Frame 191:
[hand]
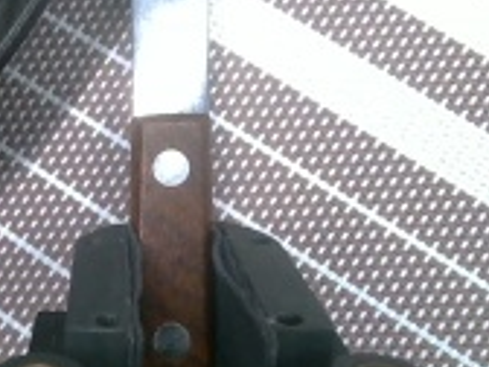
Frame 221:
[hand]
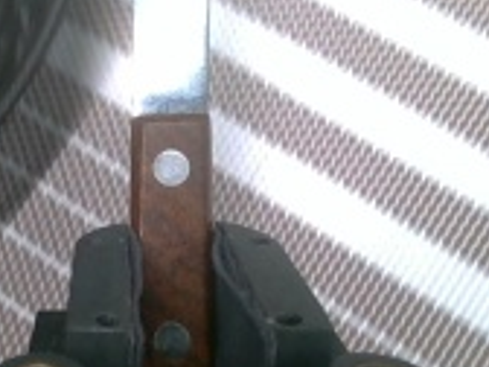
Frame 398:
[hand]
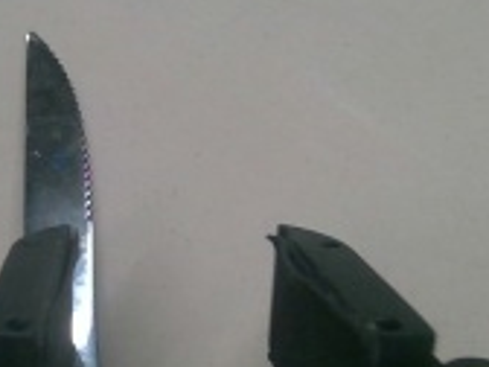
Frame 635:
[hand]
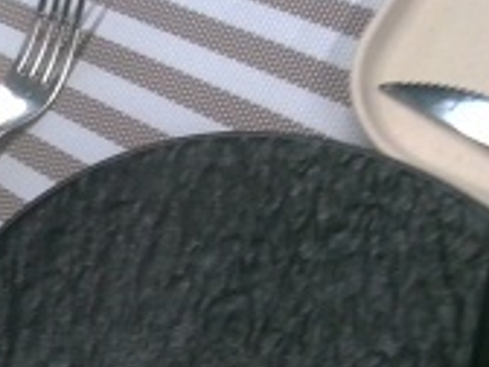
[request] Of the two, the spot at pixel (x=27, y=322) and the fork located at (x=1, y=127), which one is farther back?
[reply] fork located at (x=1, y=127)
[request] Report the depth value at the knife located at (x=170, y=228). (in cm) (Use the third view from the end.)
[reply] 9.3
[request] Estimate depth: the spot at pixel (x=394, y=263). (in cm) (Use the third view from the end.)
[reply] 14.2
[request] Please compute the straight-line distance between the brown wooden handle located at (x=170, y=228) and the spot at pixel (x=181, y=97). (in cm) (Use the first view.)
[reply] 2.0
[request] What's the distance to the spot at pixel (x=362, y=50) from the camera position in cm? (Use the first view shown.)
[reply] 12.3
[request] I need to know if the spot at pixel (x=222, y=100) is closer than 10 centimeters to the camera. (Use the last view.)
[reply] Nope
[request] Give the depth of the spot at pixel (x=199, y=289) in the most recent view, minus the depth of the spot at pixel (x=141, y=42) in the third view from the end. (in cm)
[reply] 9.2
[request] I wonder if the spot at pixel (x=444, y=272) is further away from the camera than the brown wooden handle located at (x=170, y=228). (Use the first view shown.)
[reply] Yep
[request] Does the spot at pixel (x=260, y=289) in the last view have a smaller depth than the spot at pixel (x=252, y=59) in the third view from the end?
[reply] Nope
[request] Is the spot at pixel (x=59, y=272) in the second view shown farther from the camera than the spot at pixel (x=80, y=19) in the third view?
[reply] Nope
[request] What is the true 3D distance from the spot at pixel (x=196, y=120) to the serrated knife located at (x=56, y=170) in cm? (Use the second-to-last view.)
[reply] 3.8
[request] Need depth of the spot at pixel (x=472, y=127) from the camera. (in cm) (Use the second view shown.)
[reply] 15.0
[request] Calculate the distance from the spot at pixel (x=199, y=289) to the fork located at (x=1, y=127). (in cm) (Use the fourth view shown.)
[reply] 10.4
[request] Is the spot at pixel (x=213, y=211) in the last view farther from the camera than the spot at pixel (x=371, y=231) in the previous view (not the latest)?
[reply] Yep
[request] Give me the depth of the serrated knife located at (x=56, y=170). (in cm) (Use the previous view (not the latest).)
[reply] 14.5
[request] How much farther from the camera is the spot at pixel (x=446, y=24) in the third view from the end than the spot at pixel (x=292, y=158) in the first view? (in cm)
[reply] 3.7
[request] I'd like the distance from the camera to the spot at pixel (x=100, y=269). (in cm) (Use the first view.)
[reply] 8.2
